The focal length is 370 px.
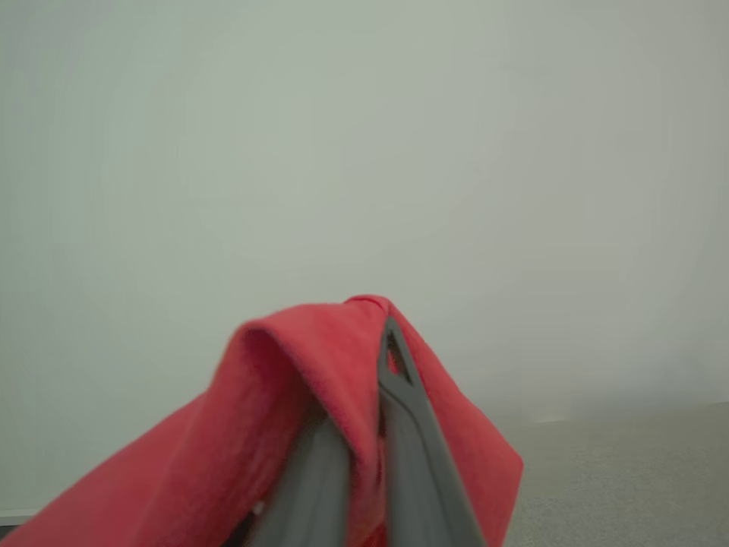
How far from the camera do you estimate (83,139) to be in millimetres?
517

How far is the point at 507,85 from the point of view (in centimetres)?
58.3

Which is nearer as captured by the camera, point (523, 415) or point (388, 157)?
point (388, 157)

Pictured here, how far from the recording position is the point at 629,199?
0.652 m

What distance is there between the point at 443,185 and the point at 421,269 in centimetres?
13.9

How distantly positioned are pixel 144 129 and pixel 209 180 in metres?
0.105

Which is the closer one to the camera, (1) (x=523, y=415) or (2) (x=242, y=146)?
(2) (x=242, y=146)

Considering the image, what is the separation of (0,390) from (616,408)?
115.3 cm

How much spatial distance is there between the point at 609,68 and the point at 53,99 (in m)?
0.822

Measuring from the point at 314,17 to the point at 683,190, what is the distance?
700 millimetres

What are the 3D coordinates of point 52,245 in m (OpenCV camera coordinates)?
(-0.453, -0.041, 0.538)

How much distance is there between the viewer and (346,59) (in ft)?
1.788

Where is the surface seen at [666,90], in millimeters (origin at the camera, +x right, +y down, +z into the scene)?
(514, -314, 619)

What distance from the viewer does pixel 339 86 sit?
21.69 inches

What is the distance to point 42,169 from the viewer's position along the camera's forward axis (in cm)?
51.6

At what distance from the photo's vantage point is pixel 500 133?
1.957 feet

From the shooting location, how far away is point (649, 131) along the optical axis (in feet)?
2.070

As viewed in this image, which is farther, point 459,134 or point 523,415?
point 523,415

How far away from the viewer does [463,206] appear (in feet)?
2.011

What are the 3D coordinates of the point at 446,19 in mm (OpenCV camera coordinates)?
(118, -367, 551)

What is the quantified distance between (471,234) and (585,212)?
21.4 cm
